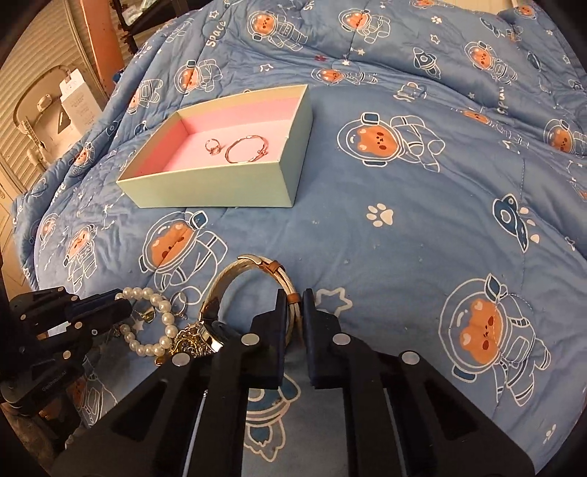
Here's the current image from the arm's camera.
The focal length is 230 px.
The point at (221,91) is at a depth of 37.1 cm.
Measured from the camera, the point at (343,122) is 22.6 cm away.
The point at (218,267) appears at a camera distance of 16.1 cm.
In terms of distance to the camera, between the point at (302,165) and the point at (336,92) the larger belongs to the point at (336,92).
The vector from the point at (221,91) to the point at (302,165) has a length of 32.6 cm.
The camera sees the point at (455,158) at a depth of 16.6 cm.
